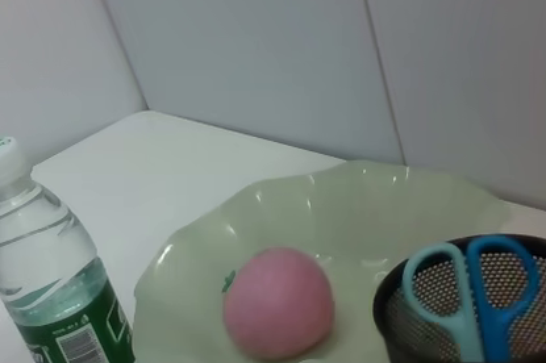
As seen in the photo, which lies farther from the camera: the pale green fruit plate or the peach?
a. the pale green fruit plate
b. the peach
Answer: a
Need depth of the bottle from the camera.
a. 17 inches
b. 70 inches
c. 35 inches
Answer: a
